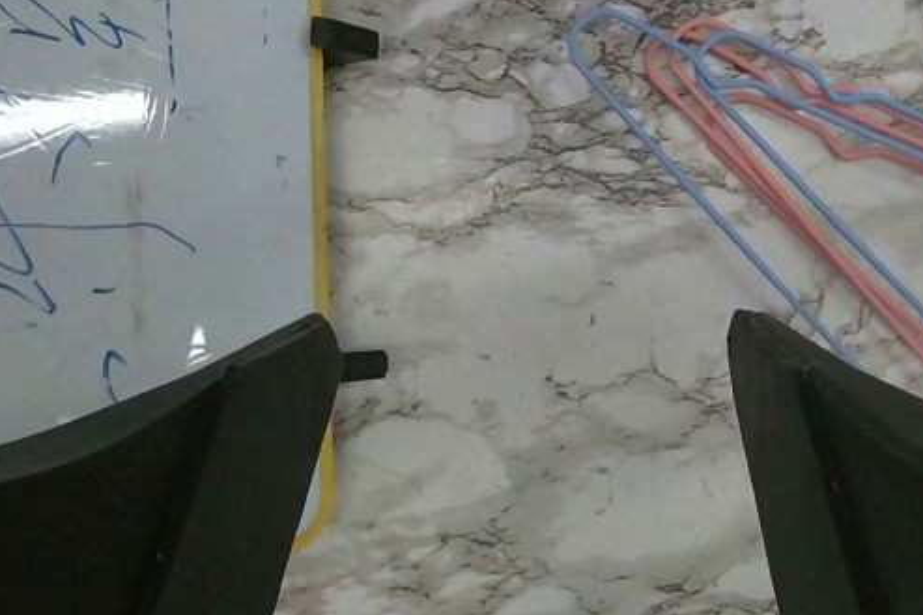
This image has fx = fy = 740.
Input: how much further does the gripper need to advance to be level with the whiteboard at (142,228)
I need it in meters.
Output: That'd be 0.104 meters.
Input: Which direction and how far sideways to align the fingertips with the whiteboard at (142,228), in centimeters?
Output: Best guess: 15.7 centimeters to the left.
